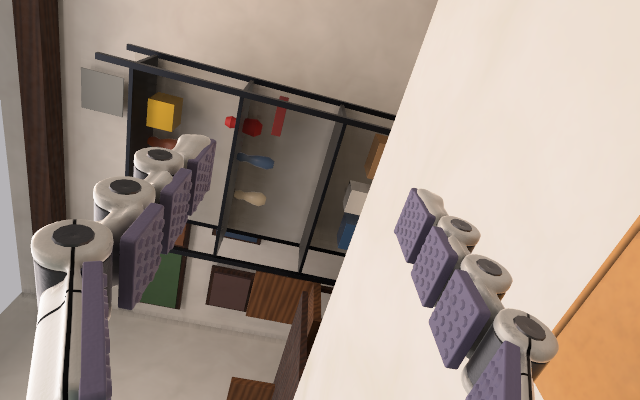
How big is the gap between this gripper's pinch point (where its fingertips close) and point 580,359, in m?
0.144

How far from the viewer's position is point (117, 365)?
11.839 feet

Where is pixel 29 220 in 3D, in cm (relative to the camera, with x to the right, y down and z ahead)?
(-269.6, 19.0, 362.8)

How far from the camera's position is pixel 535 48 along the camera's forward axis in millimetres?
477

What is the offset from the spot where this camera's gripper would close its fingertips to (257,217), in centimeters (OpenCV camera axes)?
(-48.8, 13.6, 292.8)

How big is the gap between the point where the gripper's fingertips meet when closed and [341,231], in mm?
2743

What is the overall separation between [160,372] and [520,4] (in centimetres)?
405.3

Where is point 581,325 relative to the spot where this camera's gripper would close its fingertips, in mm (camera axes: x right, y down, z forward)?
(125, 57, 32)

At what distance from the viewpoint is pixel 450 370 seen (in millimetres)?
499

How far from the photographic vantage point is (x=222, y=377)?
378.1 cm

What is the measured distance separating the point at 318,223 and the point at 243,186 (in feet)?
2.146

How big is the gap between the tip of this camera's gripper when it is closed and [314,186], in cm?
280.8

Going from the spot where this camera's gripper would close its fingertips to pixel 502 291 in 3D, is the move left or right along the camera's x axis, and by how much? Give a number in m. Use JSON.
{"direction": "right", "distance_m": 0.057}

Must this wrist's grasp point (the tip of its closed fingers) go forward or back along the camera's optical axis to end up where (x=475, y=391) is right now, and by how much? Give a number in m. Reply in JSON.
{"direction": "back", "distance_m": 0.055}

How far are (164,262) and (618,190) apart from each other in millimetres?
3899

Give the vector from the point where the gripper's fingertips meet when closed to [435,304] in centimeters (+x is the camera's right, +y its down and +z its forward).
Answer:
(4.3, 3.4, -1.8)

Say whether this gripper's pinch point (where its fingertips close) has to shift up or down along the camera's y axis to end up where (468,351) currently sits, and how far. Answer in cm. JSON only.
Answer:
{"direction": "down", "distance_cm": 4.0}

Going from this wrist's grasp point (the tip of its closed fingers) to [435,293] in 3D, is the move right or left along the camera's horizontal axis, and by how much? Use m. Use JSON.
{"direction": "right", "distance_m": 0.041}

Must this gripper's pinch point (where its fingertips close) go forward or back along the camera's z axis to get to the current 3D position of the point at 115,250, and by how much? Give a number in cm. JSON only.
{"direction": "back", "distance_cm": 5.3}

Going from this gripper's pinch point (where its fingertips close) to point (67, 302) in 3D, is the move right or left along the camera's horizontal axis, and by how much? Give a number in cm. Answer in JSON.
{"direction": "left", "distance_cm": 4.1}
